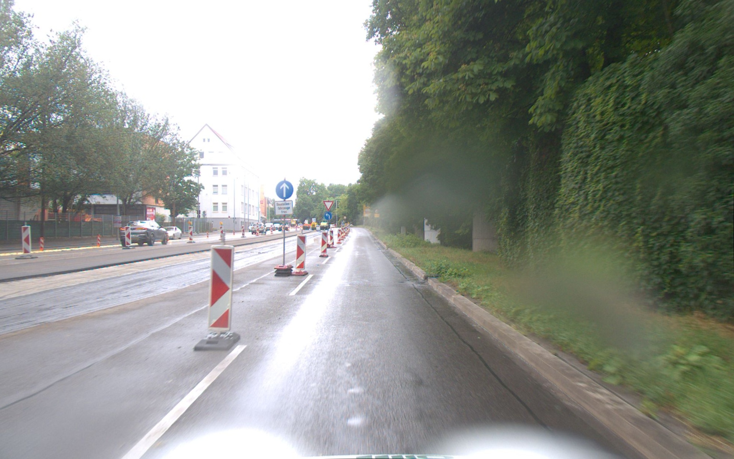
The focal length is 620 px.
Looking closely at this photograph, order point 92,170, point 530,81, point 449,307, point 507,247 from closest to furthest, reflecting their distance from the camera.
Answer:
point 449,307
point 530,81
point 507,247
point 92,170

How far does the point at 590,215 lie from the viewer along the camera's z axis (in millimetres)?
11249

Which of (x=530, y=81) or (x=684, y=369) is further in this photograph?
(x=530, y=81)

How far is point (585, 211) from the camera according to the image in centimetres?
1146

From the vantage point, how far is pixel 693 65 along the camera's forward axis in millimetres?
8893

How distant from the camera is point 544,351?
7284 millimetres

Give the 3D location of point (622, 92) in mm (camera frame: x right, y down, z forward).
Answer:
(4240, -2148, 10467)

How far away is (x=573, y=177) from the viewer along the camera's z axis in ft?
39.4

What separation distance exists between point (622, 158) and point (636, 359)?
5388 mm

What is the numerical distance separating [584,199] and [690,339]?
482 cm

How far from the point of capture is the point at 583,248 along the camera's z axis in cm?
1165

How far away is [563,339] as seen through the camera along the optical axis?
752cm

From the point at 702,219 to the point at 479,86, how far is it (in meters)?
6.76

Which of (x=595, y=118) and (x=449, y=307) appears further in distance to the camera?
(x=449, y=307)

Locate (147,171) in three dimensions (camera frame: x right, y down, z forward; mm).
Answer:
(-21707, -5008, 59338)

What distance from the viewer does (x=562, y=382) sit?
623 centimetres

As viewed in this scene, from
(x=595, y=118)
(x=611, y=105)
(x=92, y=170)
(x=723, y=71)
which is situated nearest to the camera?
(x=723, y=71)

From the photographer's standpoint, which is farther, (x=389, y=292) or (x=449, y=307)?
(x=389, y=292)

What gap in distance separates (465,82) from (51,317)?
9.94 metres

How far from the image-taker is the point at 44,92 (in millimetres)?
41763

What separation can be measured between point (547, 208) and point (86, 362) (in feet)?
38.7

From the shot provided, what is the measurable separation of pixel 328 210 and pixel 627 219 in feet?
118

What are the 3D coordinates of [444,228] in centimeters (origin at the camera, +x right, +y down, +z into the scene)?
(516, 19, 4436)
